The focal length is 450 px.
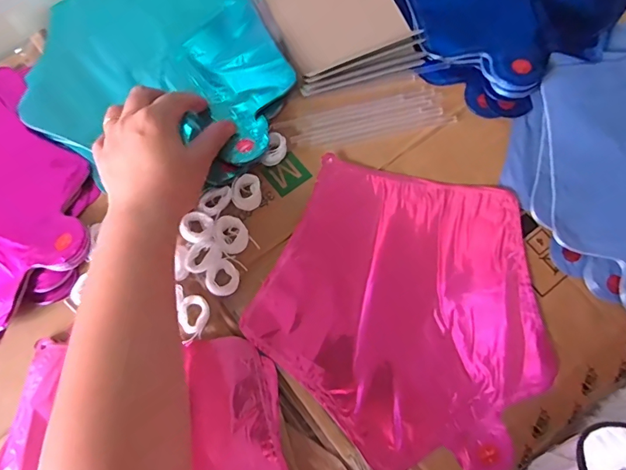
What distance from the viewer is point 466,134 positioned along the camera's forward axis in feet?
1.334

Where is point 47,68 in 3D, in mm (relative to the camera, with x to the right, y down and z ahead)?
(-258, -161, 445)

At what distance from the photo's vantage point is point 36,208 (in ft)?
1.257

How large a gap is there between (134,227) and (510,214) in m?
0.290

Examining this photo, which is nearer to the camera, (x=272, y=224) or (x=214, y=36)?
(x=272, y=224)

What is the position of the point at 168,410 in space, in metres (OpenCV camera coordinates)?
(-0.081, 0.099, 0.249)

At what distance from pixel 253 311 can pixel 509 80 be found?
0.983ft

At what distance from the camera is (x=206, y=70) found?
429mm

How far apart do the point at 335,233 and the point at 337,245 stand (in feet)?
0.033

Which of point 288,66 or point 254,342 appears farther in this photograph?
point 288,66

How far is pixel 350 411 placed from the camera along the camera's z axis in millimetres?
338

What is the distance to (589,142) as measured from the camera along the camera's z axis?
40.6 cm

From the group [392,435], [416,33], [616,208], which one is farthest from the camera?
[416,33]

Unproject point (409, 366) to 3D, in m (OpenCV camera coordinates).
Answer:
(0.076, 0.104, 0.353)

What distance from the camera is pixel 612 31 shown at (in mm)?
440

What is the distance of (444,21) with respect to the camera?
444 millimetres

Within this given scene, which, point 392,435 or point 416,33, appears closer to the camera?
point 392,435

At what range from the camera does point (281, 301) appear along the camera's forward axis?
1.188 ft

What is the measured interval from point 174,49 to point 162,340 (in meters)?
0.294

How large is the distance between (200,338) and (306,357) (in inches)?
3.35

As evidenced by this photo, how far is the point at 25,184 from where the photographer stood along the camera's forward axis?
1.286ft

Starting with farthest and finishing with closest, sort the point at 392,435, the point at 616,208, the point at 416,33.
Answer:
the point at 416,33 → the point at 616,208 → the point at 392,435

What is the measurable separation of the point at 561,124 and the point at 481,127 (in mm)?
71
